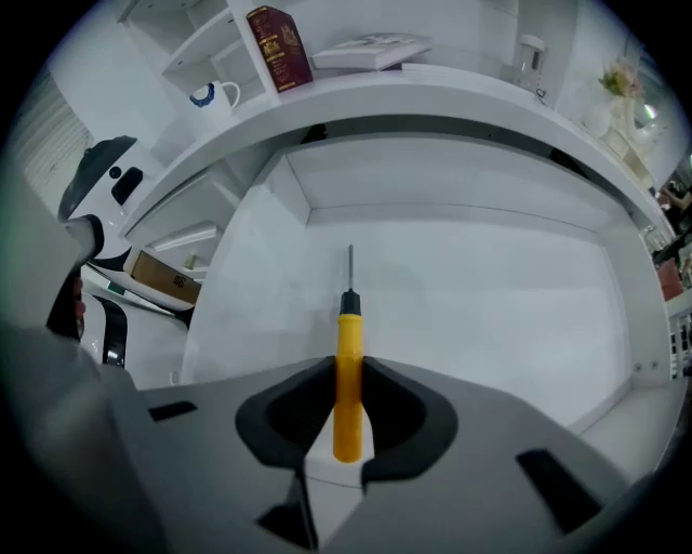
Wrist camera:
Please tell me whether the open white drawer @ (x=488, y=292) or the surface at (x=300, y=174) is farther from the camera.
the surface at (x=300, y=174)
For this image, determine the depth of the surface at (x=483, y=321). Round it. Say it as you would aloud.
five inches
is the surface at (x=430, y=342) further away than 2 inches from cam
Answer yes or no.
yes
